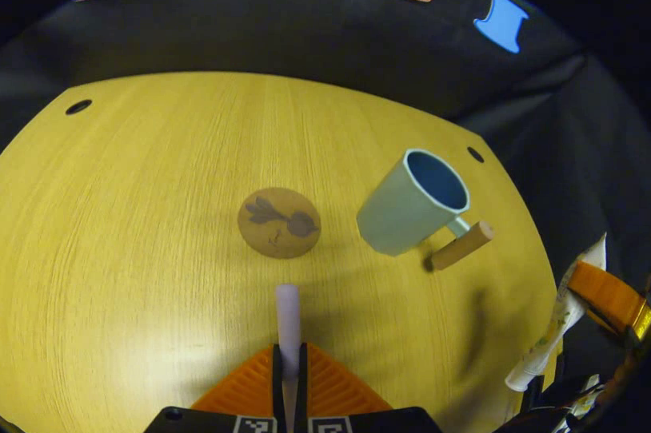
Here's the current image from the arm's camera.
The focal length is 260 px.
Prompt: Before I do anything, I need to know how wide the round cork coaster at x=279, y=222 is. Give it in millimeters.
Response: approximately 83 mm

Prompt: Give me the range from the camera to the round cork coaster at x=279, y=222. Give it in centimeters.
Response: approximately 25.0 cm

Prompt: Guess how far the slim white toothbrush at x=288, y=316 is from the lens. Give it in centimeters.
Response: approximately 13.4 cm

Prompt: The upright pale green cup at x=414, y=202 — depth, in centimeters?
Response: approximately 18.7 cm

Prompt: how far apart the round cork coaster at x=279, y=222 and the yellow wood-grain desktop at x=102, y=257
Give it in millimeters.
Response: approximately 180 mm

